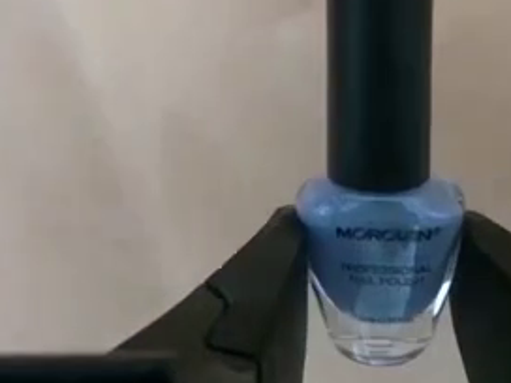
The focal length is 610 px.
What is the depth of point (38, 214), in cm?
15.3
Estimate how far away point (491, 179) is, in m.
0.133
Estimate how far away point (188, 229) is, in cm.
14.7
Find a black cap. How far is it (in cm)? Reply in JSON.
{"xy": [380, 70], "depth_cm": 8.8}
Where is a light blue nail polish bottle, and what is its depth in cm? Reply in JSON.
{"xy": [380, 229], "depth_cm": 9.1}
